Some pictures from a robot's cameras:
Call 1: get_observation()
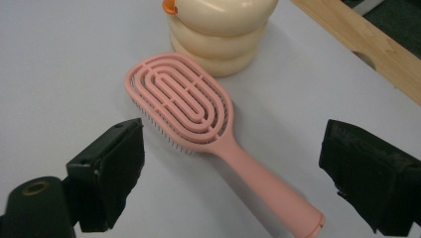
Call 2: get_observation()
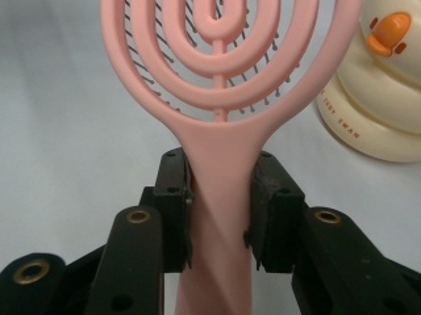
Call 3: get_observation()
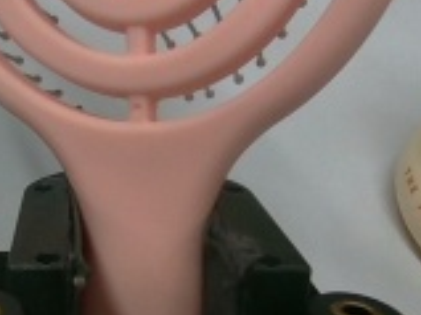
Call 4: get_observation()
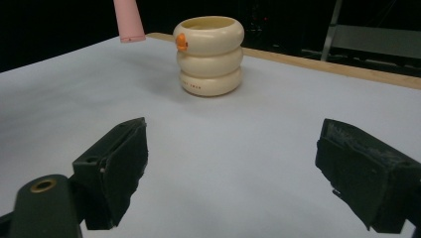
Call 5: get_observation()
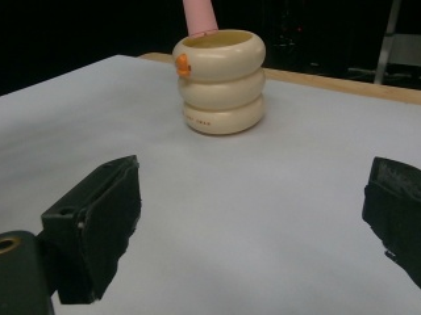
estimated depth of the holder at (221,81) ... 11.5 inches
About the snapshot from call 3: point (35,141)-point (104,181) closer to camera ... point (104,181)
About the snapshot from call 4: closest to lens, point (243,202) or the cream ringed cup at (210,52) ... point (243,202)
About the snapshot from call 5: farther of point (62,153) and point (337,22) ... point (337,22)
